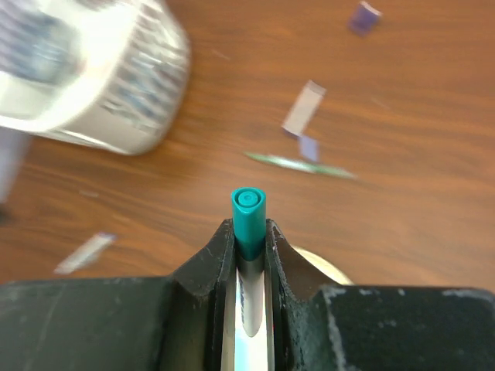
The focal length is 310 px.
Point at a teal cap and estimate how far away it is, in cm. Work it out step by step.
Pixel: (248, 200)
Opposite edges: (233, 224), (265, 224)
Size in the image = 265 − 233 = 32 px
Physical size ≈ 1.2 cm
Depth = focal length × physical size ÷ size in the image = 310 × 1.2 ÷ 32 = 11.6 cm
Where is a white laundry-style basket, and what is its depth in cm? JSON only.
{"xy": [88, 67], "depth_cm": 52.3}
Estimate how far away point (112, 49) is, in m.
0.339
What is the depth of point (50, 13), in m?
0.557
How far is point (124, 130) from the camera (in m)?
0.423
